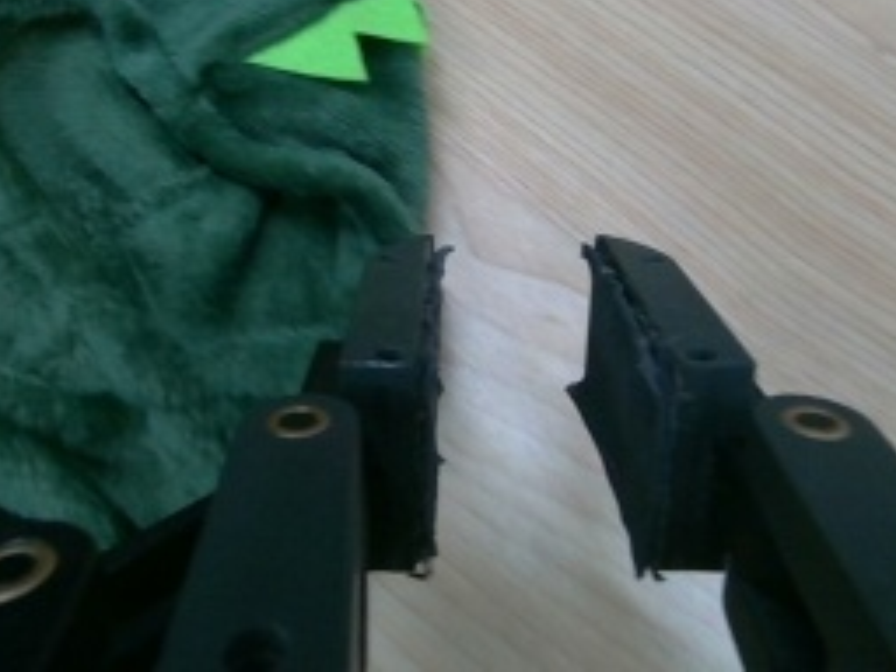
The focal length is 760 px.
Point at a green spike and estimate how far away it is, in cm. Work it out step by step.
Pixel: (348, 33)
Edge pixels: (326, 16), (365, 82)
Size in the image = sqrt((365 - 326)^2 + (82 - 16)^2) = 77 px
Actual size: about 1.6 cm
Depth = focal length * actual size / size in the image = 760 * 1.6 / 77 = 15.8 cm
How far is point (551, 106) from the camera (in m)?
0.171
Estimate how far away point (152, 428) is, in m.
0.121
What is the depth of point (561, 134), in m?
0.167
